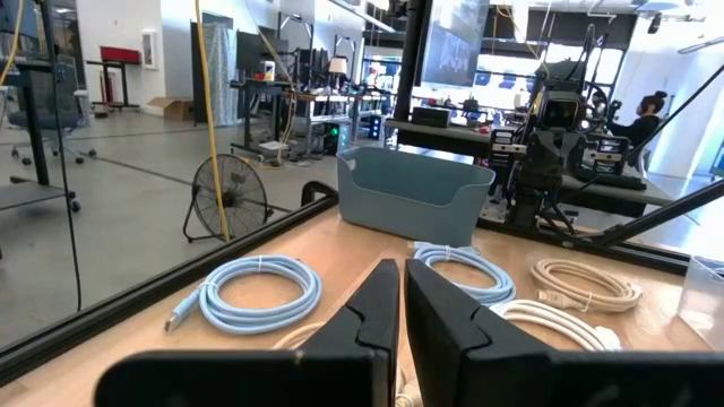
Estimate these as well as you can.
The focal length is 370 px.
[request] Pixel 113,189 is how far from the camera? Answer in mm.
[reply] 2944 millimetres
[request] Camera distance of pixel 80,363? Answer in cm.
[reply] 30.0 centimetres
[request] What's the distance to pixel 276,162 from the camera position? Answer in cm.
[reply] 439.8 centimetres
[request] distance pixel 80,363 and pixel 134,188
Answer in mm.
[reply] 3226 millimetres
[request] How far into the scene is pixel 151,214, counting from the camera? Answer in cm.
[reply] 256.9 centimetres
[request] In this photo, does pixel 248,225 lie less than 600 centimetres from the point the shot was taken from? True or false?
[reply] true
